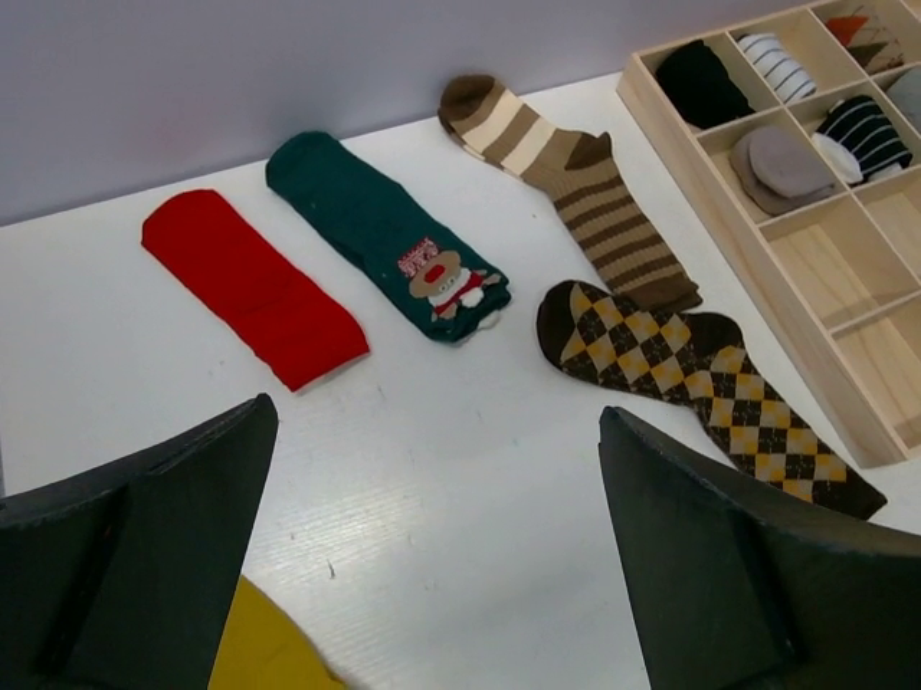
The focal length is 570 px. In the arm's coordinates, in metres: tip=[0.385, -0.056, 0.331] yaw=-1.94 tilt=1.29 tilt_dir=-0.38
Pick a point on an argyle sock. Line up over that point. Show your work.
Argyle sock: pixel (685, 360)
Spot straight below the gripper: (431, 531)
Gap right in the picture ≈ 0.217 m
Gap up in the picture ≈ 0.144 m
Picture right, in the arm's axes = (cos(yaw), sin(yaw)) = (cos(-1.94), sin(-1.94)) = (-0.361, -0.933)
Picture up, in the arm's axes = (-sin(yaw), cos(yaw)) = (0.933, -0.361)
Move = gap right × picture right + gap up × picture up = 0.217 × (-0.361, -0.933) + 0.144 × (0.933, -0.361) = (0.056, -0.254) m
Goal = tip + move = (0.385, -0.056) + (0.056, -0.254) = (0.441, -0.310) m
Length of the move = √(0.056² + (-0.254)²) = 0.260 m
Lined up to begin with (within 0.02 m)? 0.260 ≥ 0.02, so no
